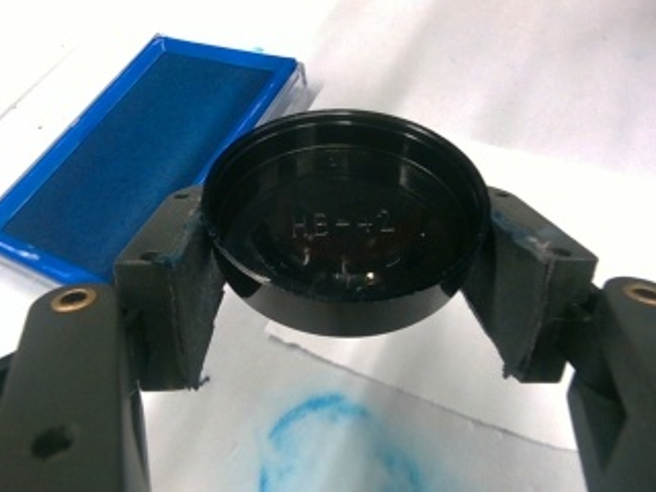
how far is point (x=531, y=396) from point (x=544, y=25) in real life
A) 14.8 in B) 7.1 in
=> B
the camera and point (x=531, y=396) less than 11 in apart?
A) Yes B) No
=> A
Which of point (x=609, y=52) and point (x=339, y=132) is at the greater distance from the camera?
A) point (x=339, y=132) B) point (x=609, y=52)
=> B
